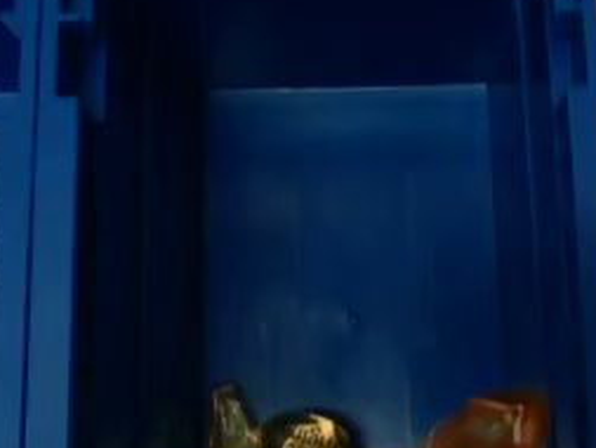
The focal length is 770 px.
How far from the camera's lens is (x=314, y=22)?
0.193 m

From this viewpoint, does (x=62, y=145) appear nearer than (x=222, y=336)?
Yes

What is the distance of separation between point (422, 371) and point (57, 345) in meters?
0.102

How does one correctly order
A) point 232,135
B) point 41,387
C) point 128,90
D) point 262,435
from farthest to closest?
point 232,135 → point 262,435 → point 128,90 → point 41,387

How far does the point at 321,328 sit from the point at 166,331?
45 mm

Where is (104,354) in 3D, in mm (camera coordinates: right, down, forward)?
(-34, 24, 147)

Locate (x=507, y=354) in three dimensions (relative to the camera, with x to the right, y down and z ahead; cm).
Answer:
(5.4, 3.4, 19.2)

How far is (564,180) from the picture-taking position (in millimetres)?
137

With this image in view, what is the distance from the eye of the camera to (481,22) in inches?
7.50

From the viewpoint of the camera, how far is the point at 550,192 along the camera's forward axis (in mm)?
147

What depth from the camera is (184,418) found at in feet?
0.626

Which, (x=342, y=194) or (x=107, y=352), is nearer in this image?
(x=107, y=352)

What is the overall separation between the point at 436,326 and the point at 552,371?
61mm

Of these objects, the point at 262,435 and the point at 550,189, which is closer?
the point at 550,189

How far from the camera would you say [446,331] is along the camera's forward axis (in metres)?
0.204

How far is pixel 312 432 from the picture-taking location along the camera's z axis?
0.634 feet

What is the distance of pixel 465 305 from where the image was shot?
0.205 m

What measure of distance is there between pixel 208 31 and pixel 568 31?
0.092 meters

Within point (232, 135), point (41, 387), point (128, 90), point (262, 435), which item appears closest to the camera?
point (41, 387)

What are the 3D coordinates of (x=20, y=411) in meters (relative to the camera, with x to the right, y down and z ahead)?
(-0.044, 0.030, 0.130)

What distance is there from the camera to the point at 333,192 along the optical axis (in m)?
0.218

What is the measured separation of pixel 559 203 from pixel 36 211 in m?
0.091

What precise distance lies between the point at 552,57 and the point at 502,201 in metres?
0.060
